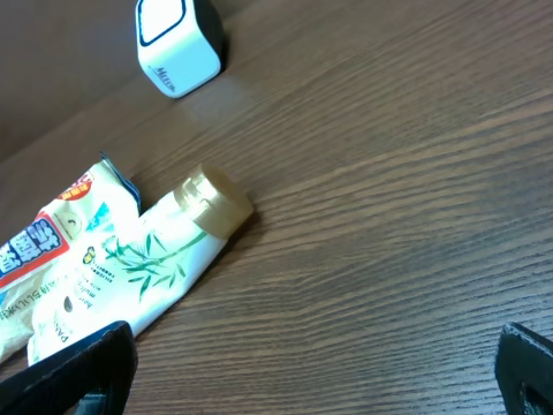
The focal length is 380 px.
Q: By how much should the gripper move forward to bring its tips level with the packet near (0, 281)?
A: 173 mm in the pointing direction.
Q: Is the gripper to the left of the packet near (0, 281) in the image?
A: no
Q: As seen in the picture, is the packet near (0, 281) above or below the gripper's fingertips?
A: The packet near (0, 281) appears above the gripper's fingertips in the picture.
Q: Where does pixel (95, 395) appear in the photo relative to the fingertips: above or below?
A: Pixel (95, 395) appears below the fingertips in the photo.
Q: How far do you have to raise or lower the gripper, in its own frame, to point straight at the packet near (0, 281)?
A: The gripper should go 109 mm down.
